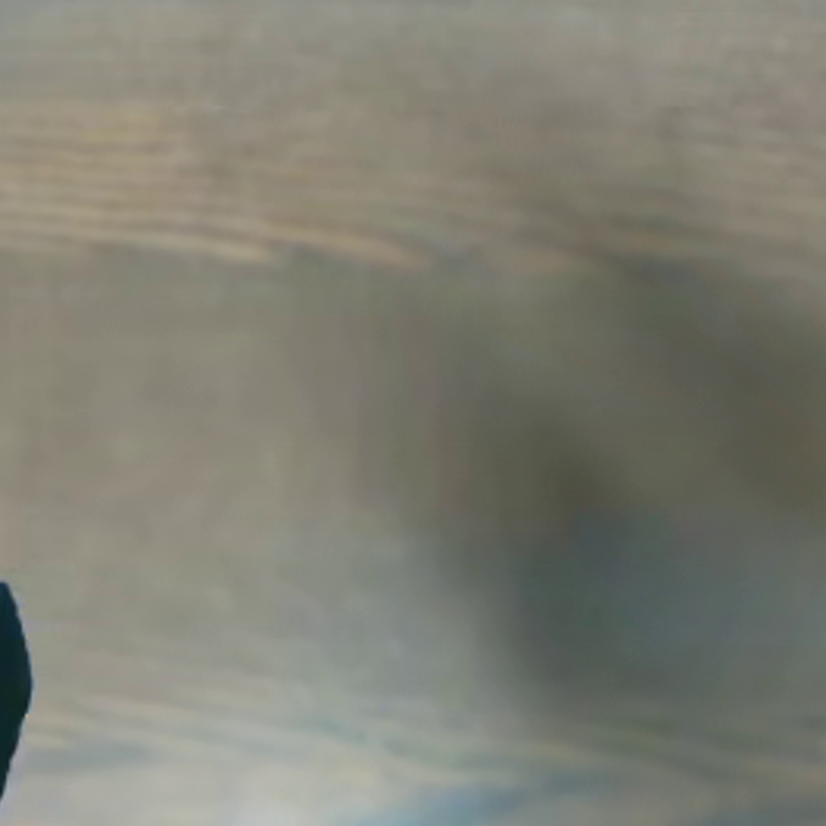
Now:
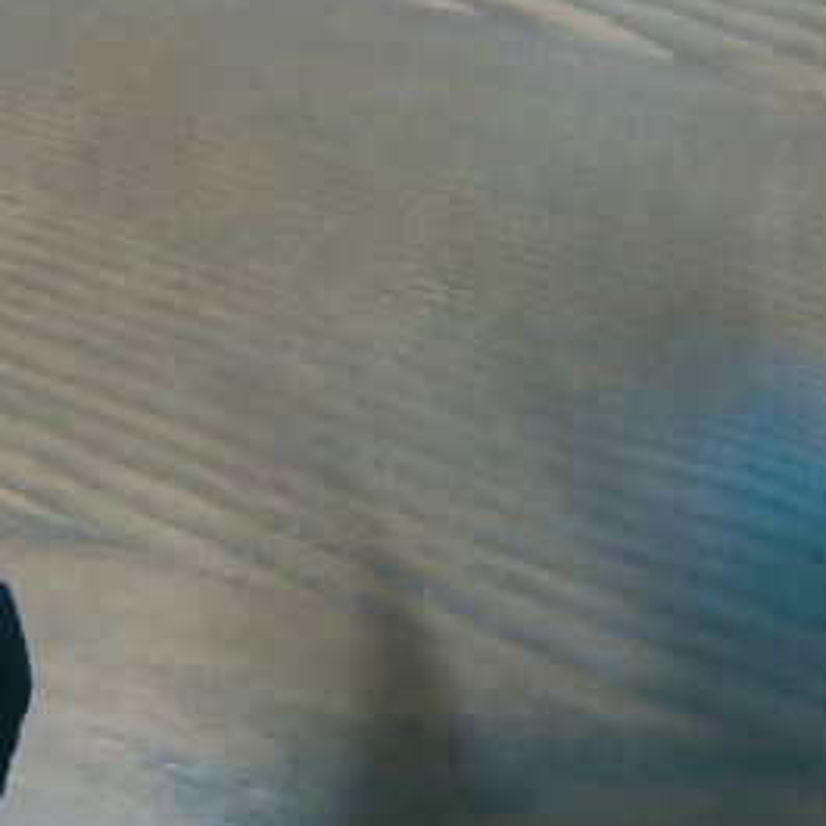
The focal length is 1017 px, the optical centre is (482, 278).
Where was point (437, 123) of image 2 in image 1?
[271, 367]
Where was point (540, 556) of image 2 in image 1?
[396, 691]
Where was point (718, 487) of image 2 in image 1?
[504, 612]
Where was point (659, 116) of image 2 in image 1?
[429, 321]
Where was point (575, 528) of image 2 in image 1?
[415, 665]
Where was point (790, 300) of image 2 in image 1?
[537, 456]
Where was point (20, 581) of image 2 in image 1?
[67, 798]
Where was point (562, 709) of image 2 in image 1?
[425, 790]
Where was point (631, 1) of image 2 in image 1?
[396, 218]
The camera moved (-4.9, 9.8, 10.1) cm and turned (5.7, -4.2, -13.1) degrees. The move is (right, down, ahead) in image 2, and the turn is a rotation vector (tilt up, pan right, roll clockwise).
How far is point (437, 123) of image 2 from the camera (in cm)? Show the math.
In image 1: (271, 367)
Lens distortion: small
Without the rotation = (271, 367) rotated by (-5.7, 4.2, 13.1) degrees = (319, 426)
Disparity in y = 426 - 123 = 303 px
Pixels from centre = 426 - 278 = 148 px
Depth = (focal length * move down - pixels from centre * move ahead) / disparity = (1017 * 9.8 - 148 * 10.1) / 303 = (9966.6 - 1494.8) / 303 = 8471.8 / 303 = 28.0 cm
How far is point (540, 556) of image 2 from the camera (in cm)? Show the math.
In image 1: (396, 691)
Lens distortion: small
Without the rotation = (396, 691) rotated by (-5.7, 4.2, 13.1) degrees = (361, 786)
Disparity in y = 786 - 556 = 230 px
Pixels from centre = 786 - 278 = 508 px
Depth = (focal length * move down - pixels from centre * move ahead) / disparity = (1017 * 9.8 - 508 * 10.1) / 230 = (9966.6 - 5130.8) / 230 = 4835.8 / 230 = 21.0 cm
